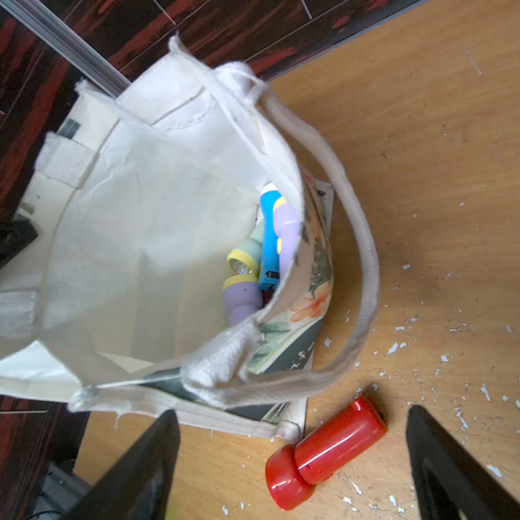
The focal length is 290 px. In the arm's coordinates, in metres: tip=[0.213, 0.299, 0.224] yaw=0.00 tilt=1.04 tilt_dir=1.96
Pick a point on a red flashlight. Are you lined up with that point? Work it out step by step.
Red flashlight: at (329, 450)
Where the gripper would land if it went straight down: (422, 419)
Offset right in the picture ≈ -0.076 m
Offset up in the picture ≈ -0.024 m
Picture right, in the arm's axes = (cos(yaw), sin(yaw)) = (cos(0.00), sin(0.00)) = (1.000, 0.000)
Picture up, in the arm's axes = (-sin(yaw), cos(yaw)) = (0.000, 1.000)
Move = offset right * picture right + offset up * picture up = -0.076 * (1.000, 0.000) + (-0.024) * (0.000, 1.000) = (-0.076, -0.024) m
New position = tip + move = (0.213, 0.299) + (-0.076, -0.024) = (0.137, 0.275) m
Length of the move = sqrt((-0.076)^2 + (-0.024)^2) = 0.080 m
Lined up (within 0.02 m)? 0.080 >= 0.02, so no
